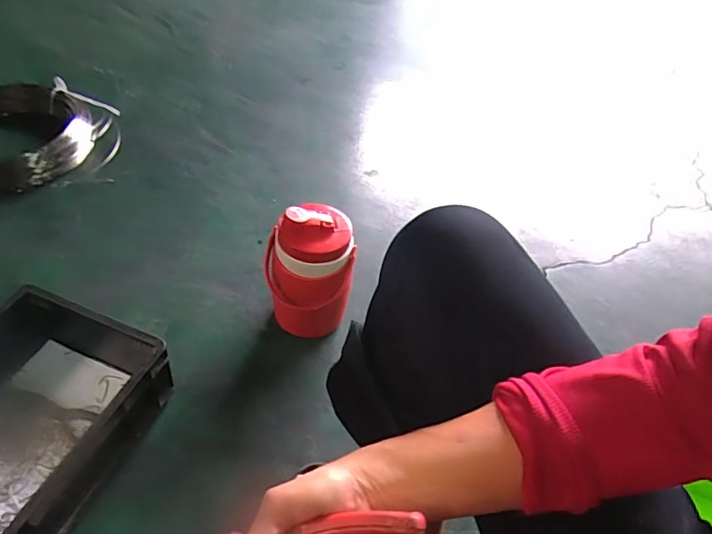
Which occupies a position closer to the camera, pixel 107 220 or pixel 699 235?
pixel 107 220

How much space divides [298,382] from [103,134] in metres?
0.80

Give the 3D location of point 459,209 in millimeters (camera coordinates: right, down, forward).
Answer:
(88, -50, 427)

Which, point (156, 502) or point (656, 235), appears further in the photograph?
point (656, 235)

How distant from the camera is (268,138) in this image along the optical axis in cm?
121.7

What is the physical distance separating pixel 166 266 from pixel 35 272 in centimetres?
21.1

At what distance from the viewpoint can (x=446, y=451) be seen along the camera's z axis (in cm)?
31.8

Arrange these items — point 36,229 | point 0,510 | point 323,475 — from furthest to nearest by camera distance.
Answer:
point 36,229 > point 0,510 > point 323,475

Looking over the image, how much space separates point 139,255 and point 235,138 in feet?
1.52

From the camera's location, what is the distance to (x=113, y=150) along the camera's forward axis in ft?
3.62

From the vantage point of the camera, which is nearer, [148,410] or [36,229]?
[148,410]

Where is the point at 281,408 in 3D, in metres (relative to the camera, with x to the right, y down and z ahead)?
(-0.112, 0.211, 0.713)

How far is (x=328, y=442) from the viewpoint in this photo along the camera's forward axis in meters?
0.68

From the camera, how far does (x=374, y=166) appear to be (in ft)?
3.85

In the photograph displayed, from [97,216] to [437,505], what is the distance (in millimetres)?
884

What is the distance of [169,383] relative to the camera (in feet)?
2.22

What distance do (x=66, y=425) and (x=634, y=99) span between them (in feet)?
5.16

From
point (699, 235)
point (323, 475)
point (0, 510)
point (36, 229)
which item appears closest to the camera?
point (323, 475)

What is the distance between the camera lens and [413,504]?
31.3 centimetres

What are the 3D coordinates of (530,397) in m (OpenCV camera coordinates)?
(0.112, 0.085, 0.325)

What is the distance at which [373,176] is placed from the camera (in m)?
1.15

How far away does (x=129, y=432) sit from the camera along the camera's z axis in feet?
2.00

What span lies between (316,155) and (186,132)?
0.34 meters
